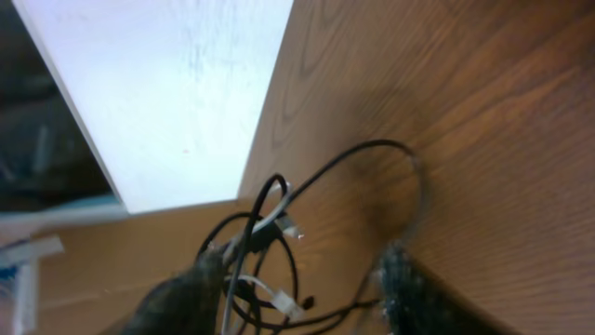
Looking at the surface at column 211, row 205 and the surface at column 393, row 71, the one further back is the surface at column 211, row 205.
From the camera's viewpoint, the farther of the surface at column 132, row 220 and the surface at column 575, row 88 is the surface at column 132, row 220.
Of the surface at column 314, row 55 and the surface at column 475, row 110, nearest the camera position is the surface at column 475, row 110.
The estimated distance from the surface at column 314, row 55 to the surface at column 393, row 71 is 16.6 cm.
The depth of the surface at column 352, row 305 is 38.7 cm.
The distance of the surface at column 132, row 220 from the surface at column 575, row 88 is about 107.7 cm.
